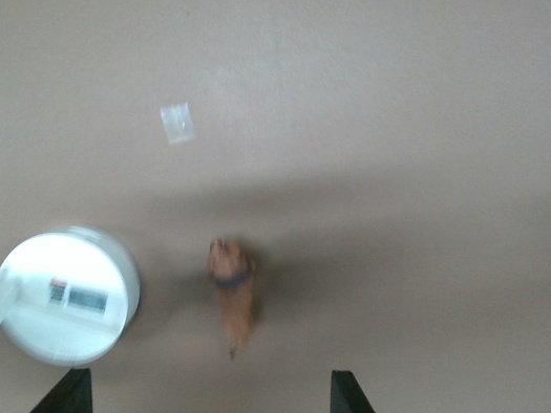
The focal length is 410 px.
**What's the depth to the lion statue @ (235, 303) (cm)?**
31.8

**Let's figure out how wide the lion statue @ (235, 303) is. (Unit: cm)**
3.3

